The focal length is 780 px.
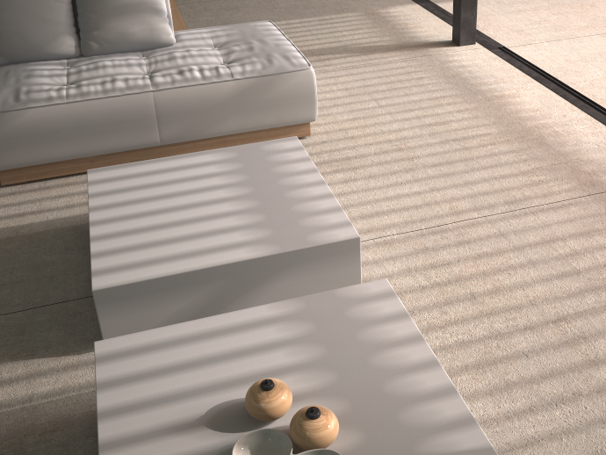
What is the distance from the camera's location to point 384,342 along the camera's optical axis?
87.7 inches

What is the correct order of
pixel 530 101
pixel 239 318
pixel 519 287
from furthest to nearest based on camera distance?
pixel 530 101 > pixel 519 287 > pixel 239 318

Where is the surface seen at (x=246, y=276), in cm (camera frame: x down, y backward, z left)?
(16, -267, 19)

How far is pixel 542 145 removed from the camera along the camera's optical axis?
3.79 m

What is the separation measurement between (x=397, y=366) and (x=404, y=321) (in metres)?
0.20

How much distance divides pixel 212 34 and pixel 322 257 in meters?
2.11

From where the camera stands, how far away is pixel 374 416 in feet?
6.52

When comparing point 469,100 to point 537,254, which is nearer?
point 537,254

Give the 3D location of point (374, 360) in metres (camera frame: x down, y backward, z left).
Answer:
(0.36, -2.16, -0.20)

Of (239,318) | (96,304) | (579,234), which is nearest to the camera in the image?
(239,318)

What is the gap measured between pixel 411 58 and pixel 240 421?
11.4ft

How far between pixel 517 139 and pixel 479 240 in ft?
3.26

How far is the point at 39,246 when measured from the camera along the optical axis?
3.27m

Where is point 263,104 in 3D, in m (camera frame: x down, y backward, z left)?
(-0.60, -3.81, 0.20)

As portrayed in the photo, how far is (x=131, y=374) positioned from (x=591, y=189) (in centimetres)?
219

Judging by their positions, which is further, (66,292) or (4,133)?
(4,133)

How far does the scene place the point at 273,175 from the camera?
124 inches

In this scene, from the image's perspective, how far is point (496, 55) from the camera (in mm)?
4948

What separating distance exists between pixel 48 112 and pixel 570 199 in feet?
7.75

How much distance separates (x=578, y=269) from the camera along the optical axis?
2879 mm

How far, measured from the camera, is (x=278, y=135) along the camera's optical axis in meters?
3.96

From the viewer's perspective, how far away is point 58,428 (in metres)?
2.39

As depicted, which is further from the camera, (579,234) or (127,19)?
(127,19)
